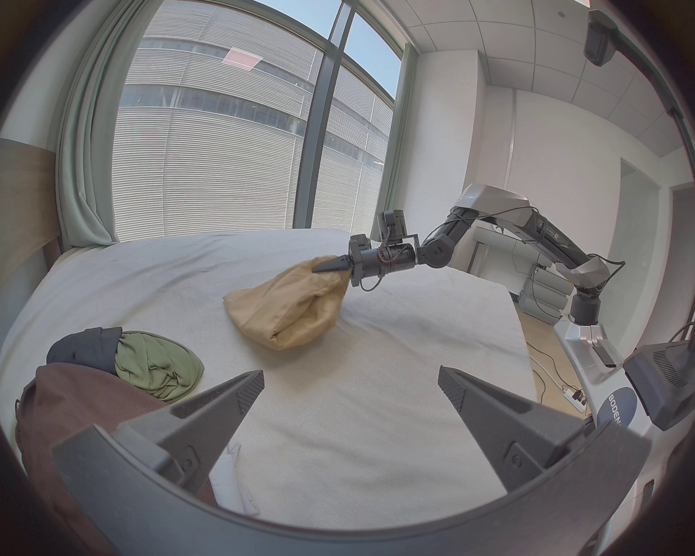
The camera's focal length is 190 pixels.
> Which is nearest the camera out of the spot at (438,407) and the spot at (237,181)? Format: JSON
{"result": "spot at (438,407)"}
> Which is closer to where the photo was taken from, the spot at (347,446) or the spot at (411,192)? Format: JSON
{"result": "spot at (347,446)"}
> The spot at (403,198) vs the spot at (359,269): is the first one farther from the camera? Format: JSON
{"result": true}
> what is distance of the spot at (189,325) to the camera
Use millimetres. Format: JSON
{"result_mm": 278}
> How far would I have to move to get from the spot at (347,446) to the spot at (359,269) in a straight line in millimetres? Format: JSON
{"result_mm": 283}
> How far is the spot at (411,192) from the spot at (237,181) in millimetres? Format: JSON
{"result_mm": 1712}
